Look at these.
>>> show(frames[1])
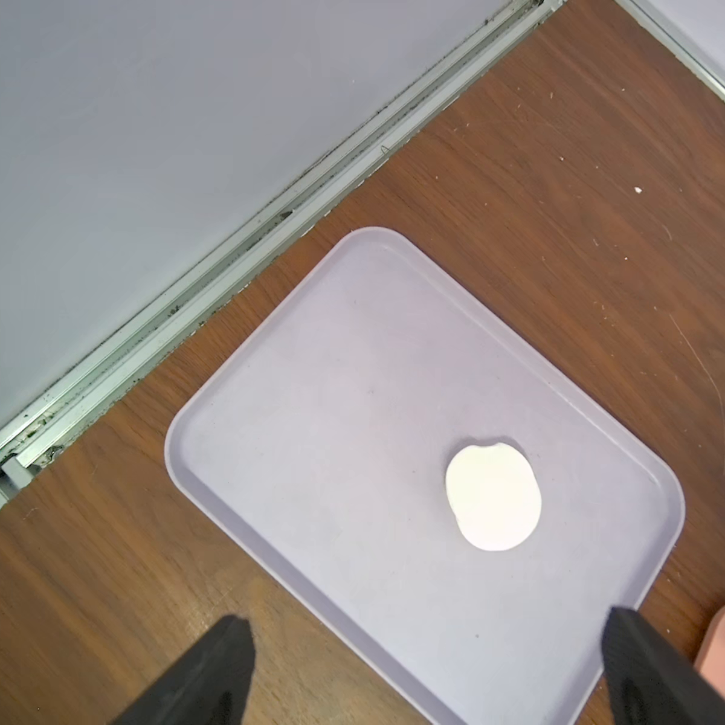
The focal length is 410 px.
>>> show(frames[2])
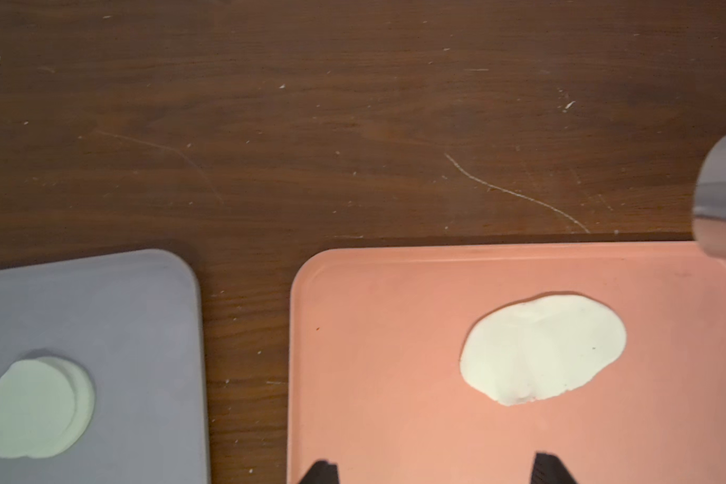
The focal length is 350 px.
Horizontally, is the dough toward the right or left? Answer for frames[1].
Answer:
right
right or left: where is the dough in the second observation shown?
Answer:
right
